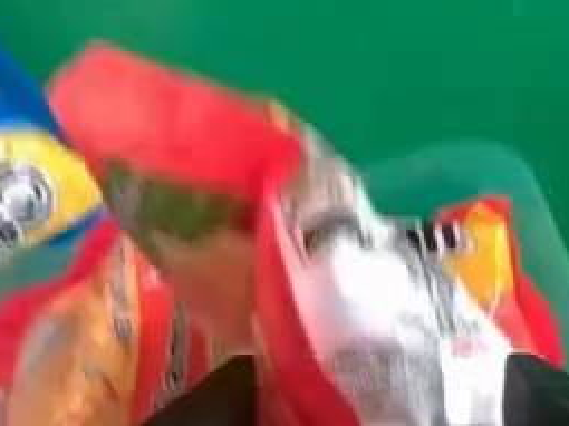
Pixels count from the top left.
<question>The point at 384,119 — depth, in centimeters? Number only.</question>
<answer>28.2</answer>
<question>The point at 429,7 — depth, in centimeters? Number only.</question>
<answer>30.5</answer>
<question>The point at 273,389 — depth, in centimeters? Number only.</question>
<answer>10.0</answer>
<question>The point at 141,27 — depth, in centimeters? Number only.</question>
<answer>29.2</answer>
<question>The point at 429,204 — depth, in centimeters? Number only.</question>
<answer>26.5</answer>
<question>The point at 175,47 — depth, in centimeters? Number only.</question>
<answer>28.9</answer>
